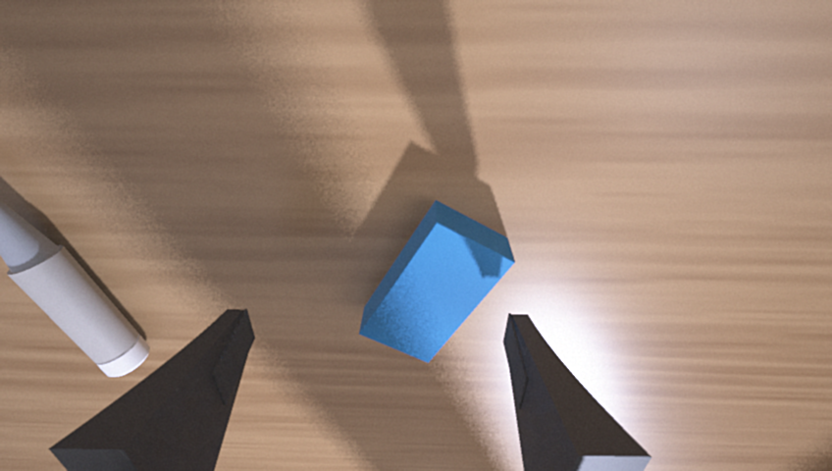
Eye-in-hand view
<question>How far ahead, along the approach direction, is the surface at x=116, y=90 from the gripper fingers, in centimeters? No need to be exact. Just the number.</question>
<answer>3</answer>
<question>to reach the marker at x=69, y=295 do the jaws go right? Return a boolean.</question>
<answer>False</answer>
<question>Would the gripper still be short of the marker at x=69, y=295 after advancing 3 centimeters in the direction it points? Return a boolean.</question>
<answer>False</answer>
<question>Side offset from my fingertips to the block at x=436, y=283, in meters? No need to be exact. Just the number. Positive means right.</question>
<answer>0.02</answer>
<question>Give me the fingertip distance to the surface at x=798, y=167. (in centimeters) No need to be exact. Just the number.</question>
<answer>14</answer>
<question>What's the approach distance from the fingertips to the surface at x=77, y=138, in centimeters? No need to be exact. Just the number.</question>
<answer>3</answer>
